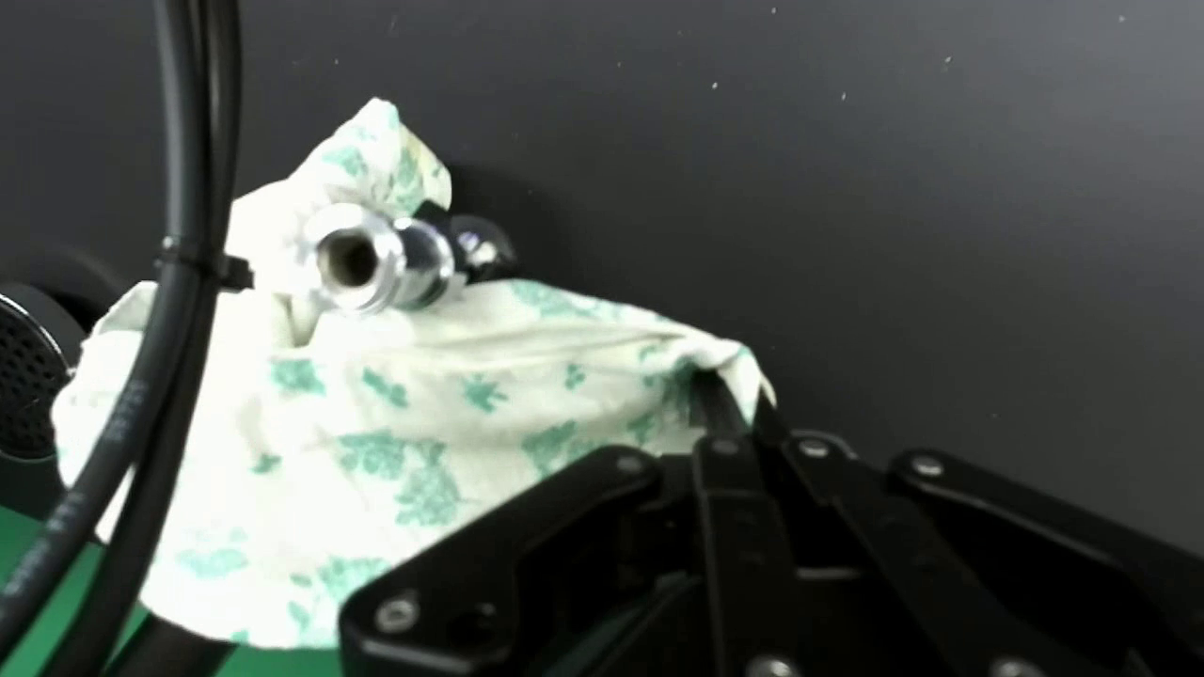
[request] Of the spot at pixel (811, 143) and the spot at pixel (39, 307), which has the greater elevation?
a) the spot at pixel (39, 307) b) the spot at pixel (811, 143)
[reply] a
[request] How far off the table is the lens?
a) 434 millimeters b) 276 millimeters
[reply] b
